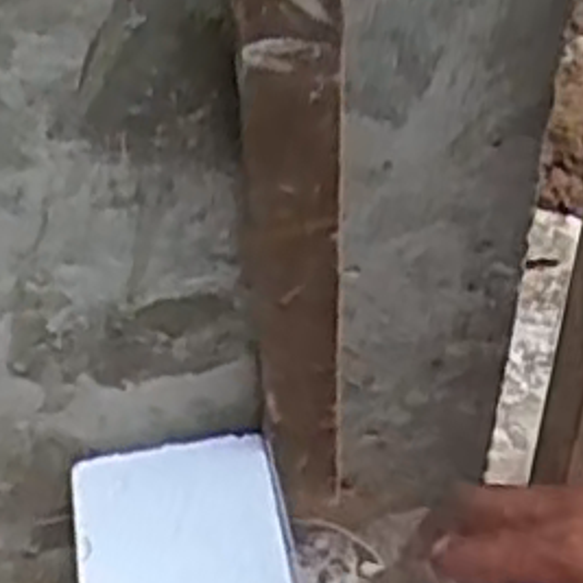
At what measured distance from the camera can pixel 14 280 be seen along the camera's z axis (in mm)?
542

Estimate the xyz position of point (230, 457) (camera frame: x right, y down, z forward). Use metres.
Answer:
(-0.031, 0.085, 0.635)

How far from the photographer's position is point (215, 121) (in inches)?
19.40

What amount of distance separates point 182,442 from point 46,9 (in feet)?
0.909

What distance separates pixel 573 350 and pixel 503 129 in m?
0.154

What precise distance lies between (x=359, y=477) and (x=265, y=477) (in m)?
0.119

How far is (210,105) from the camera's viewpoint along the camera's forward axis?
485 millimetres

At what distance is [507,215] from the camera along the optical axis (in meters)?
0.577

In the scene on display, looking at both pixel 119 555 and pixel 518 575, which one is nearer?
pixel 518 575

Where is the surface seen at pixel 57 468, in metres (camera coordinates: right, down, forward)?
(-0.124, 0.094, 0.660)

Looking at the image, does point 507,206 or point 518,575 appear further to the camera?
point 507,206

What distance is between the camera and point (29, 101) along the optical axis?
0.465 meters

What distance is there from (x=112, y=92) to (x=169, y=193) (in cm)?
6.2

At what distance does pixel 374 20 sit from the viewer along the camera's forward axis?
1.548ft

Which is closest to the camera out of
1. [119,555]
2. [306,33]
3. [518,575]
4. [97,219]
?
[306,33]

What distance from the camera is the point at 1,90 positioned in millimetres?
458

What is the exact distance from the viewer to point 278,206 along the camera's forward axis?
49.5cm

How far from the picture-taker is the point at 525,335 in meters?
0.872

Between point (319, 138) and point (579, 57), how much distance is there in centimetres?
66.3

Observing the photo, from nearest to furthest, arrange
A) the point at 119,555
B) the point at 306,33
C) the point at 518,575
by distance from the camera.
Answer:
the point at 306,33 → the point at 518,575 → the point at 119,555

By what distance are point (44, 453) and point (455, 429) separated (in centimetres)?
23.5

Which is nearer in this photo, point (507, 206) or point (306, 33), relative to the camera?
point (306, 33)

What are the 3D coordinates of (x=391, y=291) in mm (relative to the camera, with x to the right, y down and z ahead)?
(48, 0, 600)
